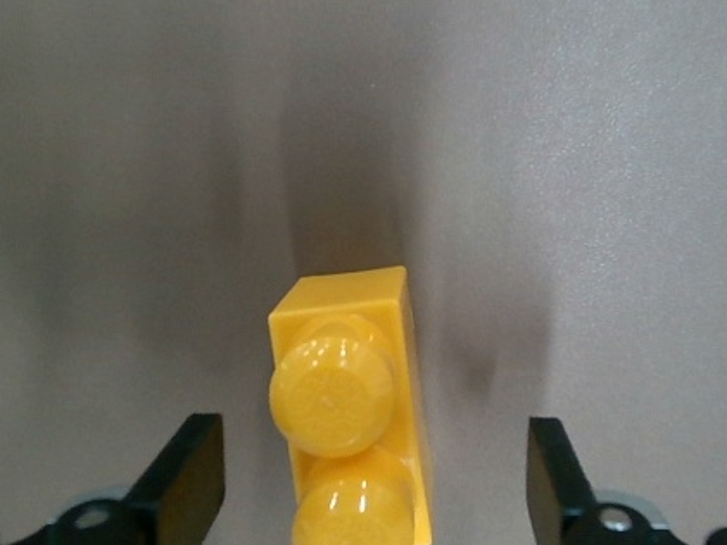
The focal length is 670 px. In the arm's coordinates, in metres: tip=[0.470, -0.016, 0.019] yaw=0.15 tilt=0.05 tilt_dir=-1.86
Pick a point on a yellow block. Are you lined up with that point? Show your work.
Yellow block: at (346, 385)
Where the gripper would land: (376, 443)
Gap right in the picture ≈ -0.003 m
Gap up in the picture ≈ 0.027 m
Picture right, in the arm's axes = (cos(yaw), sin(yaw)) = (cos(0.15), sin(0.15)) = (0.989, 0.149)
Picture up, in the arm's axes = (-sin(yaw), cos(yaw)) = (-0.149, 0.989)
Move = gap right × picture right + gap up × picture up = -0.003 × (0.989, 0.149) + 0.027 × (-0.149, 0.989) = (-0.007, 0.026) m
Goal = tip + move = (0.470, -0.016) + (-0.007, 0.026) = (0.463, 0.010) m
Length of the move = √((-0.007)² + 0.026²) = 0.027 m
Lined up (within 0.02 m)? 0.027 ≥ 0.02, so no
